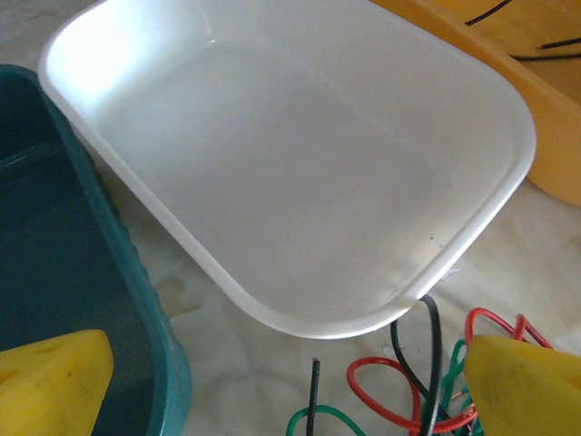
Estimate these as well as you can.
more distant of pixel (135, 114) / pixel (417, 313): pixel (135, 114)
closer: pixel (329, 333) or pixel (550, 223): pixel (329, 333)
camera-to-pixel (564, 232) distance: 7.9 inches
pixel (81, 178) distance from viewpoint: 6.3 inches
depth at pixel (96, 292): 7.9 inches
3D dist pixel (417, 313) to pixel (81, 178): 7.0 inches
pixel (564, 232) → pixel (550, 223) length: 0.3 inches
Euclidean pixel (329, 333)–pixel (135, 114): 8.3 inches
